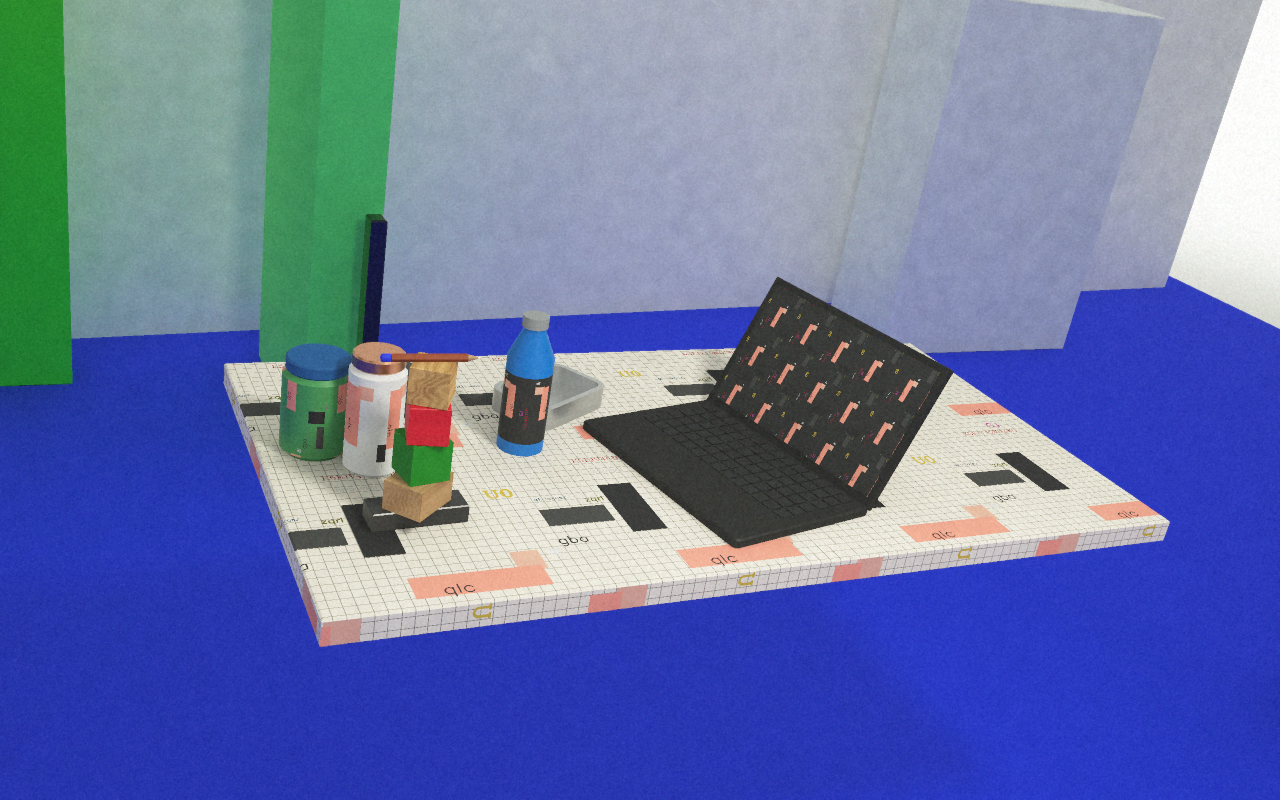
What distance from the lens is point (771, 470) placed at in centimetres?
153.0

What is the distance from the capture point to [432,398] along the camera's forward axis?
1247 millimetres

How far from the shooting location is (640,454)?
4.967ft

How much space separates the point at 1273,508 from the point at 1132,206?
80.76 inches

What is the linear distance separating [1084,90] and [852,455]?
327.5 cm

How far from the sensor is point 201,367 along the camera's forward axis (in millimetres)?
3553

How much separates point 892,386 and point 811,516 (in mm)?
190

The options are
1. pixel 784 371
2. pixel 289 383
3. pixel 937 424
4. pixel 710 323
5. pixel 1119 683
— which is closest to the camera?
pixel 289 383

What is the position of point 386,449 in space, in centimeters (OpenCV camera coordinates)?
(-27.0, 5.3, 137.4)

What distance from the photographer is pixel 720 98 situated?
4273 millimetres

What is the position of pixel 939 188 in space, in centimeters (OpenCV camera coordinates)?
(98.8, -69.8, 426.1)

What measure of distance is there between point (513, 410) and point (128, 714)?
3.990 ft

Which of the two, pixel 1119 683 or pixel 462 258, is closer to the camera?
pixel 1119 683

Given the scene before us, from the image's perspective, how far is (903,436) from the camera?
1.477 metres

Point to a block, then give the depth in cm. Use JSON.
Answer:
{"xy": [427, 426], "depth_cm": 125.7}

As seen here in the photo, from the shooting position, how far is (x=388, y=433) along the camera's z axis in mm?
1367

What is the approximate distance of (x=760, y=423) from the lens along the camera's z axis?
5.314ft

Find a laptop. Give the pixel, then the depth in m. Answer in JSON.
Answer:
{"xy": [785, 424], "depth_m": 1.593}

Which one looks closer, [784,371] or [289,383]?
[289,383]
